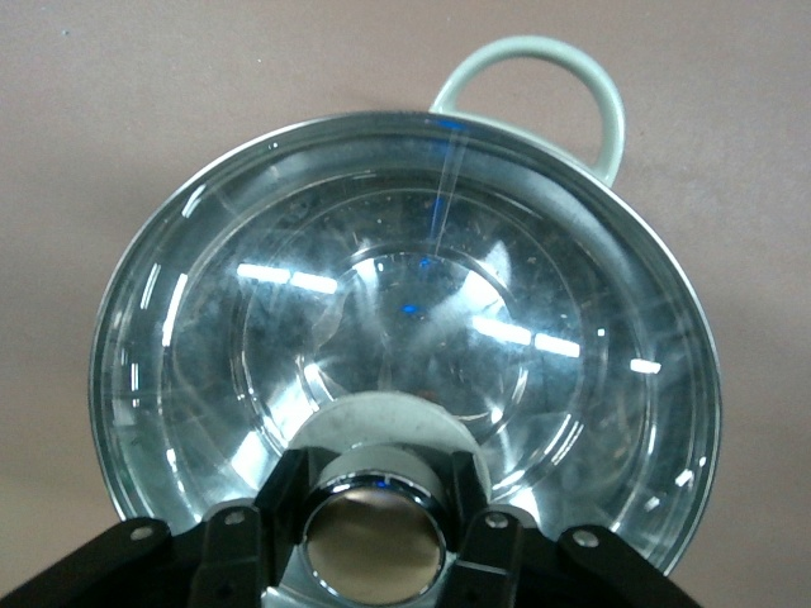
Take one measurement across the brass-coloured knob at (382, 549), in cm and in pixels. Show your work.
Actual size ≈ 3.8 cm
Opposite edges: (306, 529), (439, 564)
Size in pixels = √((439 − 306)² + (564 − 529)²) = 138 px
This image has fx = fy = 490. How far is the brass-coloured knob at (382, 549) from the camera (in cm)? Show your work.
Depth = focal length × actual size / size in pixels = 490 × 3.8 / 138 = 13.5 cm
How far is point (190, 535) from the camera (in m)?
0.115
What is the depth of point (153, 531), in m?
0.107
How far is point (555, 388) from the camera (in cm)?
22.3
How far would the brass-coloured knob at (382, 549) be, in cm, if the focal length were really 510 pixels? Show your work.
Depth = focal length × actual size / size in pixels = 510 × 3.8 / 138 = 14.0 cm
